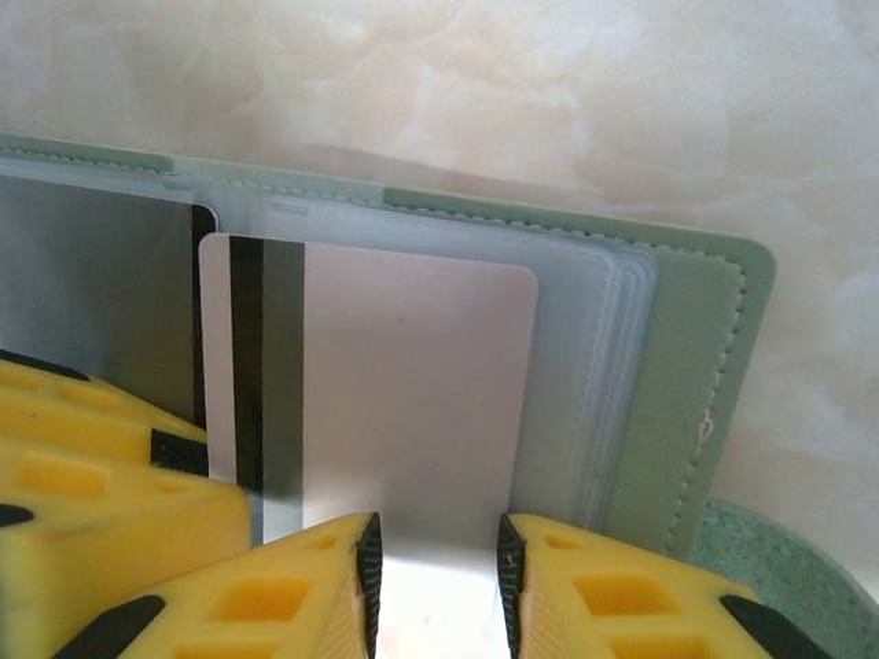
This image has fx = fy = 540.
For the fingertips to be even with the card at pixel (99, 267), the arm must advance 32mm.
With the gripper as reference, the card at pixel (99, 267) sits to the left.
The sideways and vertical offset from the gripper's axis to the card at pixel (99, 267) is 67mm left and 39mm up.
